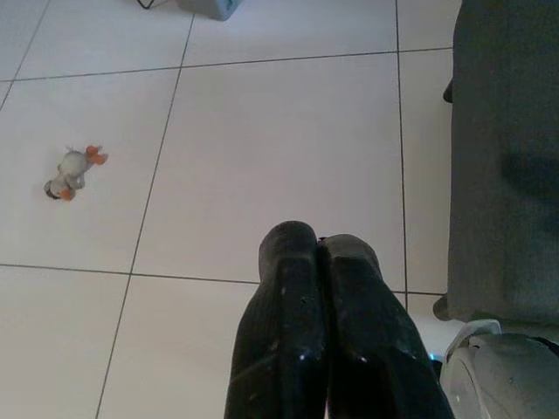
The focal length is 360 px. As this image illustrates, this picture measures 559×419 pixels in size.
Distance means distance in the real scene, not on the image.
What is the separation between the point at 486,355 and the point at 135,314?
0.679m

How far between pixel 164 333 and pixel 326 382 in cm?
74.6

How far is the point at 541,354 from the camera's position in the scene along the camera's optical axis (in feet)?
0.857

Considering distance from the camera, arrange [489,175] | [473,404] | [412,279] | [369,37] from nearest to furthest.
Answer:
[473,404] < [489,175] < [412,279] < [369,37]

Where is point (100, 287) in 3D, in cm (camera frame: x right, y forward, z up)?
(-40.1, 79.2, -17.5)

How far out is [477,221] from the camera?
36.8cm

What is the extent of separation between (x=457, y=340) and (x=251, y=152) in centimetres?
60.5

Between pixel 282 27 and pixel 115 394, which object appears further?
pixel 282 27

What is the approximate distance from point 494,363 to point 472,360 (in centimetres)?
2.5

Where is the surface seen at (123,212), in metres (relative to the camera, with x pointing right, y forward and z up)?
(-0.372, 0.843, -0.007)

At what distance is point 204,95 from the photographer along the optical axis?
90.8 cm

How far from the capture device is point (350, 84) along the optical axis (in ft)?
2.753

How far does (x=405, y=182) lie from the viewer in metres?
0.747

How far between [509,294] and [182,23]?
1.050 m

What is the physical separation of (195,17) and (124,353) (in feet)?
2.941

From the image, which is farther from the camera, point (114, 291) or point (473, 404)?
point (114, 291)

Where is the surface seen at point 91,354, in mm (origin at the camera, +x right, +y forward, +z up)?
(-399, 749, -308)

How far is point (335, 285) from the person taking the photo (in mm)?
68

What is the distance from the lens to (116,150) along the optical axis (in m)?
0.905

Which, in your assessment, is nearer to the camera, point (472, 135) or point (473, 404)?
point (473, 404)

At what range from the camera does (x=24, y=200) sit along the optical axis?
2.982 feet

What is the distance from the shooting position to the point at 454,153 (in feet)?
1.497

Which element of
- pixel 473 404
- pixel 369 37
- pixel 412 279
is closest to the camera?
pixel 473 404
